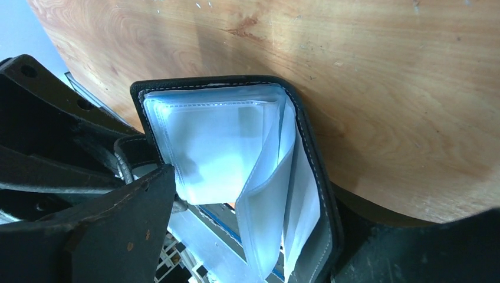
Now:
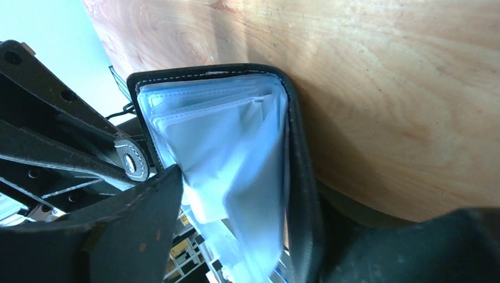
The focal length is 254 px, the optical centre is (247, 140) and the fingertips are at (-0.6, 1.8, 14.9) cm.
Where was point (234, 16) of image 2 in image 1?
[261, 45]
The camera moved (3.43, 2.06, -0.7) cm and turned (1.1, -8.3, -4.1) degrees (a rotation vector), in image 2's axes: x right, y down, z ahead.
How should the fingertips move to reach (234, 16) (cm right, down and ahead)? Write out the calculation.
Match in image 1: (261, 45)
Lens distortion: small
With the camera's turn undone = (261, 45) rotated by (-1.1, 8.3, 4.1) degrees = (305, 51)
Parallax in x = 305 - 234 = 71 px
Pixels from centre = 305 - 247 = 58 px
Depth = (focal length × move right - pixels from centre × move ahead) / parallax = (254 × 3.43 - 58 × (-0.7)) / 71 = (871.22 - (-40.6)) / 71 = 911.82 / 71 = 12.8 cm
Right of the camera = (x - centre x) × depth / focal length = (234 - 247) × 12.8 / 254 = -0.7 cm
Down from the camera = (y - centre y) × depth / focal length = (16 - 140) × 12.8 / 254 = -6.2 cm
From the fingertips = (right, down, depth) - fingertips = (-0.7, -6.2, 12.8) - (-0.6, 1.8, 14.9) = (-0.1, -8.0, -2.1) cm
Between the fingers? no
